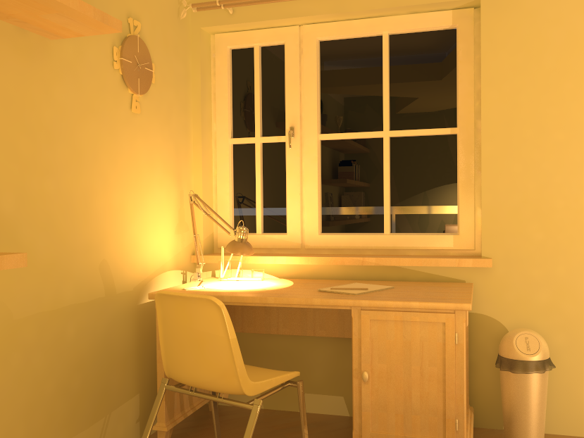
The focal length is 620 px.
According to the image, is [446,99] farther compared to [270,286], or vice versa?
[446,99]

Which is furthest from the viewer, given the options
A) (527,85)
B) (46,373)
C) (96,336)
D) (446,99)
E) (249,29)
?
(249,29)

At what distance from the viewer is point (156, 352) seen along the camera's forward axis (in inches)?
111

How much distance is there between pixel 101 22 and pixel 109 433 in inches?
66.6

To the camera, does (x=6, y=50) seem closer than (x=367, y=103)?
Yes

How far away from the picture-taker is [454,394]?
244 cm

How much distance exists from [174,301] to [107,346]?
546 mm

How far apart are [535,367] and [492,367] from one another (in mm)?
358

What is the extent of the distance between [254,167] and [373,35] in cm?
96

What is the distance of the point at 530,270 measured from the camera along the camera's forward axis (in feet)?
9.83

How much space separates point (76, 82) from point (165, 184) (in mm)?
815

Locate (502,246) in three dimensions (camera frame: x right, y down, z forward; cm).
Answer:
(102, 13, 303)

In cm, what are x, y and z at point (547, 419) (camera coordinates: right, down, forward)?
(122, 96, 299)

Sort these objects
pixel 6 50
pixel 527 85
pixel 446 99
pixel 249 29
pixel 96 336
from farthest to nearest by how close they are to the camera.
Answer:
pixel 249 29
pixel 446 99
pixel 527 85
pixel 96 336
pixel 6 50

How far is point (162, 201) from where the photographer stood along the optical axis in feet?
10.3

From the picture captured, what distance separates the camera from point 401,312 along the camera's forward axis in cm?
249

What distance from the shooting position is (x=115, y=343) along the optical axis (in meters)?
2.74

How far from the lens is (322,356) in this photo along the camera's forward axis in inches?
130

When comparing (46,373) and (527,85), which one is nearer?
(46,373)

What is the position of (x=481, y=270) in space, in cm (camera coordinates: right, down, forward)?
(93, 25, 306)

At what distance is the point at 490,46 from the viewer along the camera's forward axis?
303cm

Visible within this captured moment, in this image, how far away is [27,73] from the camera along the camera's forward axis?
221 centimetres

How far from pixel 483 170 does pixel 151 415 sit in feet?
6.23
